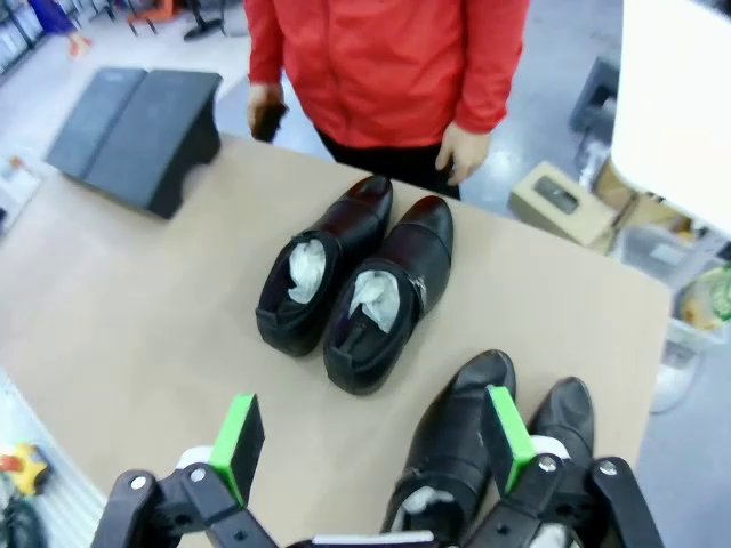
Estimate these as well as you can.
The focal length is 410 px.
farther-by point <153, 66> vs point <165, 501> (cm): 256.4
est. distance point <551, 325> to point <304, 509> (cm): 35.7
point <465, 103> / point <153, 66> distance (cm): 304.8
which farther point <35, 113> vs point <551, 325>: point <35, 113>
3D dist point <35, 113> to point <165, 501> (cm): 435.9
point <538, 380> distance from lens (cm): 43.7
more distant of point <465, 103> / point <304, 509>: point <465, 103>
